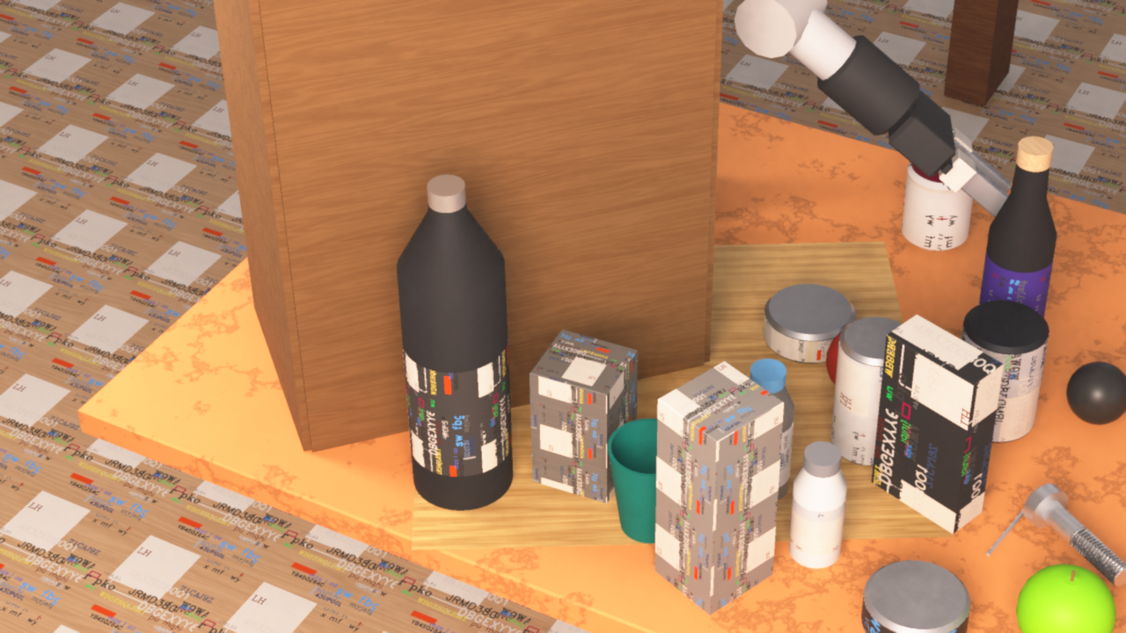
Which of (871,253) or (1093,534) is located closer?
(1093,534)

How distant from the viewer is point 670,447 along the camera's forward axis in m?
1.674

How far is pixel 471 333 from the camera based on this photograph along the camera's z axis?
172.0 cm

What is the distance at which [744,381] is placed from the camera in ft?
5.488

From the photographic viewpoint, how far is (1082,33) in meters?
3.665

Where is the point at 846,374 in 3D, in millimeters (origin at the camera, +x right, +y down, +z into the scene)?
(243, 49, 1822)

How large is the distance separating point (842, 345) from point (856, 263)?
0.303 metres

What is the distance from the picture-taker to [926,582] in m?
1.714

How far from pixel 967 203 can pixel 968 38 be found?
140.3 centimetres

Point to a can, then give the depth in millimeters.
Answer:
(1019, 355), 1829 millimeters

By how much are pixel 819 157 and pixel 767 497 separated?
0.640m

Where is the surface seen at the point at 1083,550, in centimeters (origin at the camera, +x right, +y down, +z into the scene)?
(43.0, 19.4, 176.0)

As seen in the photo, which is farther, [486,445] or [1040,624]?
[486,445]

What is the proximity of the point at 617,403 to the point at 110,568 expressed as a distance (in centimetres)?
110.7

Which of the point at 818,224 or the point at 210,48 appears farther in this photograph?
the point at 210,48

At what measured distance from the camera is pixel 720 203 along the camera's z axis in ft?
7.188

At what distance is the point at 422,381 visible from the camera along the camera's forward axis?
5.770 feet

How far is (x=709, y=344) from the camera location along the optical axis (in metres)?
1.978
